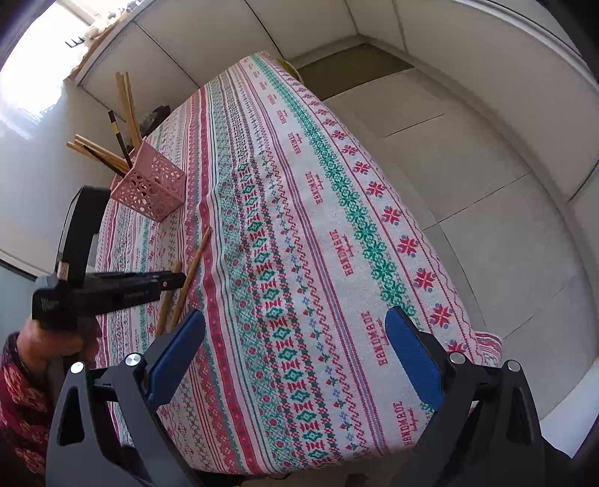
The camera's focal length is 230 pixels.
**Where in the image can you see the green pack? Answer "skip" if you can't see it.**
skip

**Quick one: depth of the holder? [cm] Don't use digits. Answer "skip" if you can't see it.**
Twenty-seven centimetres

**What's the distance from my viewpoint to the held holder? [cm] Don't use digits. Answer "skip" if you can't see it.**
skip

